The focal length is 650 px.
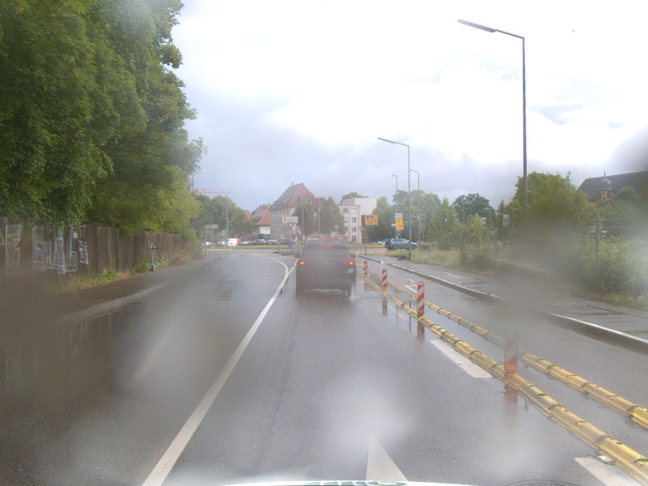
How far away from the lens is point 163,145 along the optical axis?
21242mm

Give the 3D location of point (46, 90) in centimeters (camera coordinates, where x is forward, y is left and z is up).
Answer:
(1060, 452, 236)

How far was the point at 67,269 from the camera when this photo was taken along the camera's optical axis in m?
20.5

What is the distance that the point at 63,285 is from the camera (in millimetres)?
18706

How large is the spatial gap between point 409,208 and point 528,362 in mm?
42400

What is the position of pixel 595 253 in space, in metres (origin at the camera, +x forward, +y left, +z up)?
(18.18, -7.52, -0.29)

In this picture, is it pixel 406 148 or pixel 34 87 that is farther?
pixel 406 148

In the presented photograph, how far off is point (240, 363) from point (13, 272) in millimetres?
9000

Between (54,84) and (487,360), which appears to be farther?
(54,84)

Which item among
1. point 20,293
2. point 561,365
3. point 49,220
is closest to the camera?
point 561,365

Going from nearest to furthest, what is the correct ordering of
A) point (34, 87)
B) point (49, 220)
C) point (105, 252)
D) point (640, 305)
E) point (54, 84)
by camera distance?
point (34, 87) → point (54, 84) → point (640, 305) → point (49, 220) → point (105, 252)

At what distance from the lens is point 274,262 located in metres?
18.3

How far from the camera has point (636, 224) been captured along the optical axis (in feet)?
52.5

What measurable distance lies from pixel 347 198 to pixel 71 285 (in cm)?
5555

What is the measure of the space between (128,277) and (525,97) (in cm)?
1806

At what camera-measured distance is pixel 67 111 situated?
11440 mm

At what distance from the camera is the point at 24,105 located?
32.9ft

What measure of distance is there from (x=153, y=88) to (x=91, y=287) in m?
6.55

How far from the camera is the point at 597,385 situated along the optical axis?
7.10 metres

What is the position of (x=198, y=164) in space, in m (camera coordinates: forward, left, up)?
(21.45, 4.12, 2.45)

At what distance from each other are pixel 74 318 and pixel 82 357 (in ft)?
30.5

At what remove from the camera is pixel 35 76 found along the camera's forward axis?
409 inches

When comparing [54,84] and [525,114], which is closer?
[54,84]
